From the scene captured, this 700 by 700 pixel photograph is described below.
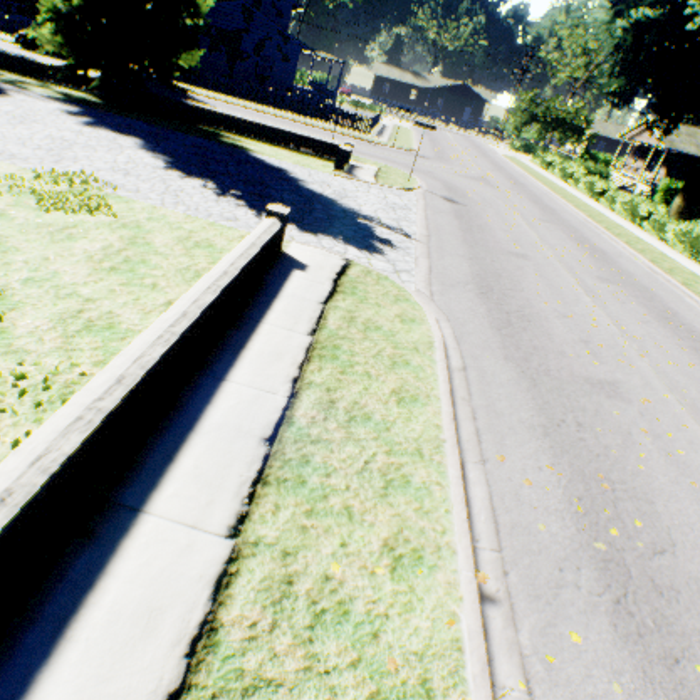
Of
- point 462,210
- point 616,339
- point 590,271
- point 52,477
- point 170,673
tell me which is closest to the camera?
point 170,673

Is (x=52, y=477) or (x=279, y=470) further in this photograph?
(x=279, y=470)

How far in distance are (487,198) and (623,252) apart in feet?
21.3

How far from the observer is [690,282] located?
19434 mm

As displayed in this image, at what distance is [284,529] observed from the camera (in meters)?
4.82

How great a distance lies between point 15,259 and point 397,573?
717 centimetres

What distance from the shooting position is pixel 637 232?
27.5 m

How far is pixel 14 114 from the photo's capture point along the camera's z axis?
1607cm

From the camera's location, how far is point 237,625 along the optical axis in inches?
156

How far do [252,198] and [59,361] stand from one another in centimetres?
958

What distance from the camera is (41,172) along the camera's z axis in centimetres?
1185

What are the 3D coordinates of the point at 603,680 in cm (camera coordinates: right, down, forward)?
(200, 260, 460)

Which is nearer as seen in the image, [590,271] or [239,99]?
[590,271]

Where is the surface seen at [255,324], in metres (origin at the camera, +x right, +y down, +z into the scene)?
(-1.42, -0.40, 7.98)

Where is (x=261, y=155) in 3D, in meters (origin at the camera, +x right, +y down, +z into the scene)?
(-3.57, -7.82, 20.71)

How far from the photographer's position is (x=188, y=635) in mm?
3799

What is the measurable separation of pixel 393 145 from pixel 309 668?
117 ft

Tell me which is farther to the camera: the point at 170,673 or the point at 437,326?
the point at 437,326

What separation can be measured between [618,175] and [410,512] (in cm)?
5749

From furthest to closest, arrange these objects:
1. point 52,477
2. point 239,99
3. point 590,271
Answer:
point 239,99
point 590,271
point 52,477

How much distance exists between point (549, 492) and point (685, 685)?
6.99ft

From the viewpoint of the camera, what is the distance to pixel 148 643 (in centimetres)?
367

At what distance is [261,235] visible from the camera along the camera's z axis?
30.6ft
